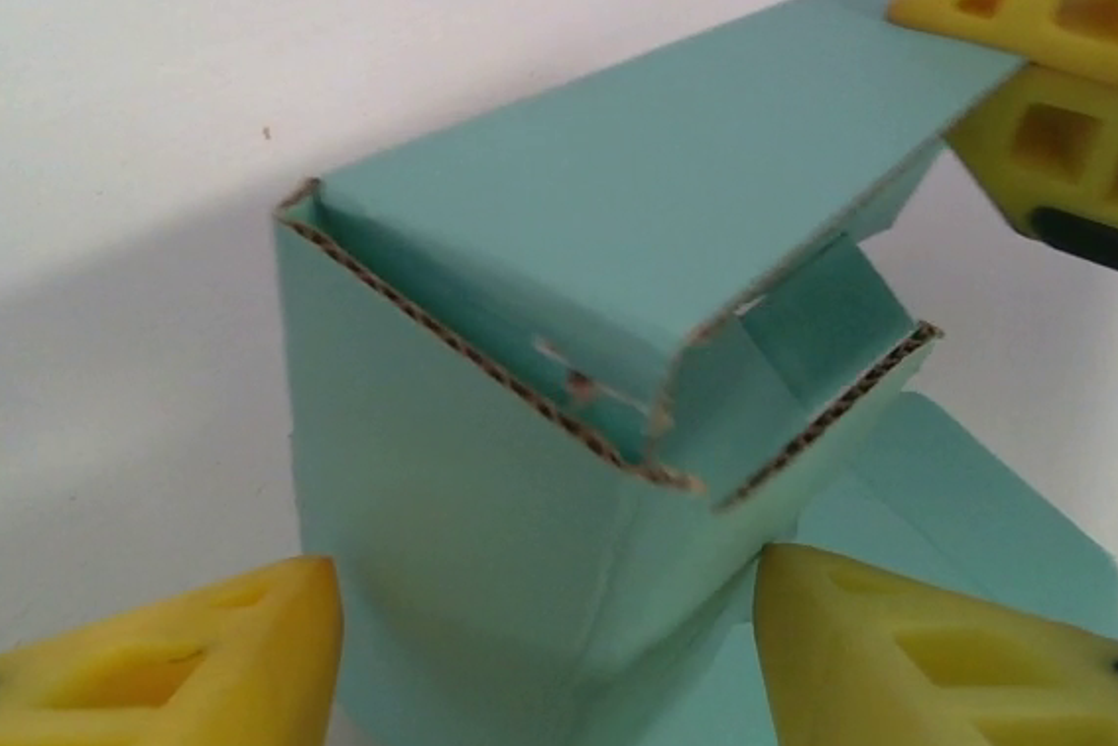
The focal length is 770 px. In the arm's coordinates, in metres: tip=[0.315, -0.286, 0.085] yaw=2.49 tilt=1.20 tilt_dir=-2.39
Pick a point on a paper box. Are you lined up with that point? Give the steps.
Paper box: pixel (593, 327)
Where the gripper would land, going straight down: (388, 719)
Offset right in the image ≈ -0.015 m, after correcting for the viewing angle (in raw pixels, the point is right of the landing spot)
Offset up in the image ≈ 0.002 m
Image right, in the arm's axes = (cos(yaw), sin(yaw)) = (cos(2.49), sin(2.49)) = (-0.795, 0.606)
Image up, in the arm's axes = (-sin(yaw), cos(yaw)) = (-0.606, -0.795)
Move = offset right · image right + offset up · image up = -0.015 · (-0.795, 0.606) + 0.002 · (-0.606, -0.795) = (0.011, -0.011) m
Goal = tip + move = (0.315, -0.286) + (0.011, -0.011) = (0.326, -0.297) m
Distance to move = √(0.011² + (-0.011)²) = 0.016 m
Lined up (within 0.02 m)? 0.016 < 0.02, so yes
